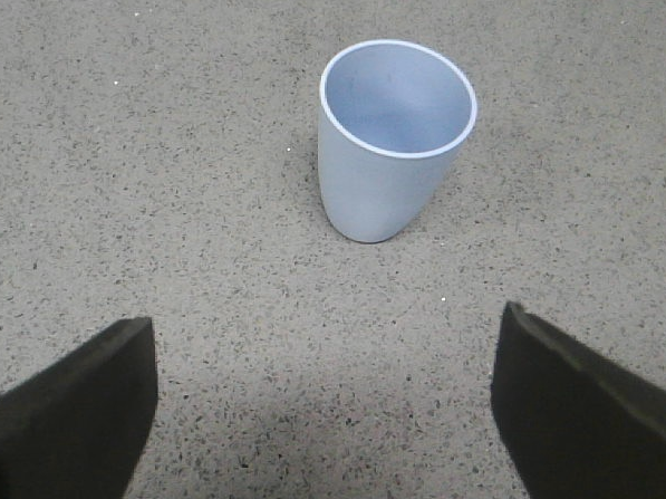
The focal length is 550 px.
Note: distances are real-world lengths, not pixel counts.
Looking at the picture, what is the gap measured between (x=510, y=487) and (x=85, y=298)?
247 mm

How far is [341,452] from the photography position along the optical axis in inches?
11.21

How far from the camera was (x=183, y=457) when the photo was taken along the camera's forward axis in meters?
0.276

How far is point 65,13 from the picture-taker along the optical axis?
0.414m

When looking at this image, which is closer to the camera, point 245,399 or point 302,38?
point 245,399

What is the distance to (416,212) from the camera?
0.316 m

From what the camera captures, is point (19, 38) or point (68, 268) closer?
point (68, 268)

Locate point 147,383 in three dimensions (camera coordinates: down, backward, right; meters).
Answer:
(0.025, -0.102, -0.034)

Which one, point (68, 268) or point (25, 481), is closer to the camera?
point (25, 481)

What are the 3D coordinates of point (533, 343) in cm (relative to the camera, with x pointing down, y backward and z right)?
(1.6, -9.5, 3.4)

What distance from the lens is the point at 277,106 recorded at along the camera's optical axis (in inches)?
15.43

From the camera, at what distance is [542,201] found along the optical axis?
0.376 meters

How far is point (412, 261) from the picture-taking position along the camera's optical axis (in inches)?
13.48

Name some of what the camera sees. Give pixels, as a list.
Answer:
- empty blue cup (392, 149)

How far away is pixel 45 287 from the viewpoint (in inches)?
12.17

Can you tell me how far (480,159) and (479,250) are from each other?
0.247ft

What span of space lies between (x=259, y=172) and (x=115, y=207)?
0.304 feet

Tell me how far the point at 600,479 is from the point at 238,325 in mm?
249
